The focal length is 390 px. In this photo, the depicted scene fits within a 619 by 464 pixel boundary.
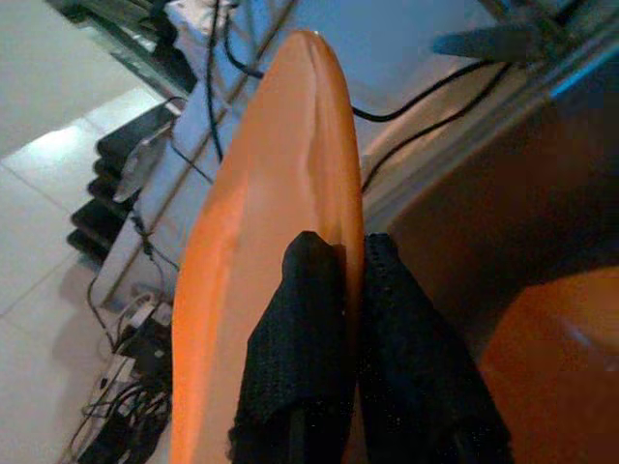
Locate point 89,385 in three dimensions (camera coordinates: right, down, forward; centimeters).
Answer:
(-44.9, 32.1, 77.7)

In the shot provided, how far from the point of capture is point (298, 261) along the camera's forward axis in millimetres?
78

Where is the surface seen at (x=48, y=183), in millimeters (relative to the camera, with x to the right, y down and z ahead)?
(-641, -109, 935)

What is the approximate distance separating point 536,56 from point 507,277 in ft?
0.624

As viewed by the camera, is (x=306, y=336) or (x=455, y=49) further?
(x=455, y=49)

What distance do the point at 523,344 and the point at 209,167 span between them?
15.80 inches

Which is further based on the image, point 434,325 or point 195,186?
point 195,186

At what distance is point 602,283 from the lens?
12.00 inches

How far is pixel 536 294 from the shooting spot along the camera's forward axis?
342mm

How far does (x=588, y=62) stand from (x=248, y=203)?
24.7cm

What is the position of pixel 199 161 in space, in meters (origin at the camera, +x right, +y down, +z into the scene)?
(-0.144, -0.086, 0.502)

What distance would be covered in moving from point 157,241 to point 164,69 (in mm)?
294

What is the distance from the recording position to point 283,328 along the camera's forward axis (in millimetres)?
64

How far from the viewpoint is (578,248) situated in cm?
32.7

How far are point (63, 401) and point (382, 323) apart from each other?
89.6cm

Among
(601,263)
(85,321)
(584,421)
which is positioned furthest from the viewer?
(85,321)

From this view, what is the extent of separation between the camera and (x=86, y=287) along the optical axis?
866mm

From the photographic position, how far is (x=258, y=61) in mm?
403

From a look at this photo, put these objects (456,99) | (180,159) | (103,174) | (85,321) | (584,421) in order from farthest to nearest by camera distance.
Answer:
(85,321) → (103,174) → (180,159) → (456,99) → (584,421)

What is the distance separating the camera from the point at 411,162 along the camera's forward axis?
0.405 meters

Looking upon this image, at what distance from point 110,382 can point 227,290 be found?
61.8cm

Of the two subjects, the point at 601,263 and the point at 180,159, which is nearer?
the point at 601,263

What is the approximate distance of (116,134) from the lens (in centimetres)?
62.8
